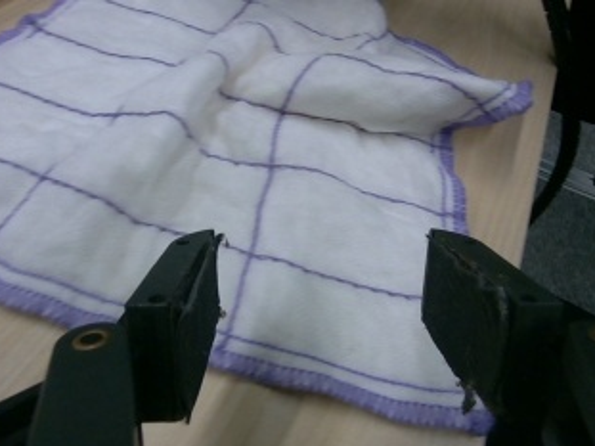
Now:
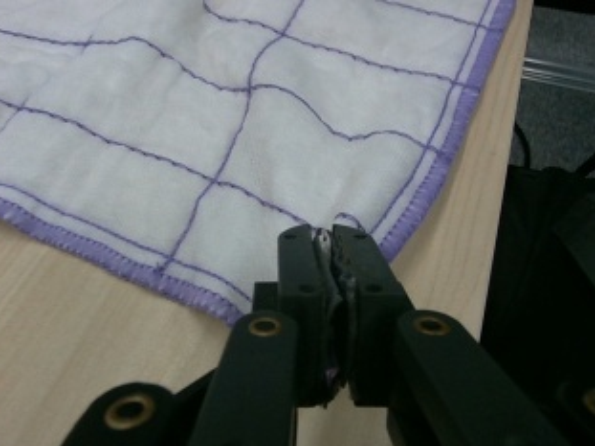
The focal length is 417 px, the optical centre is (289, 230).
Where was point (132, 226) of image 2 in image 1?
hidden
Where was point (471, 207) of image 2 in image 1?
hidden
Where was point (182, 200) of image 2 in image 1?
hidden
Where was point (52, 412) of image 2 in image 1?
out of view
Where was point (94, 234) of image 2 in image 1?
hidden
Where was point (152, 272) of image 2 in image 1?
hidden
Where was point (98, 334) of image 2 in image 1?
out of view
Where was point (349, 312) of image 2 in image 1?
on the gripper
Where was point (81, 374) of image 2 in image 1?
out of view
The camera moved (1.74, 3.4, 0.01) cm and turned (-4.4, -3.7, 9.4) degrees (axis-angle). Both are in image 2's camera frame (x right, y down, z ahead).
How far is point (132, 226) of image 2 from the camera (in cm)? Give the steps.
Same point in image 1: hidden, so can't triangulate
Estimated depth ≈ 14.1 cm
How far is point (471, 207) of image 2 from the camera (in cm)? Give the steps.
Same point in image 1: hidden, so can't triangulate
Estimated depth ≈ 14.2 cm
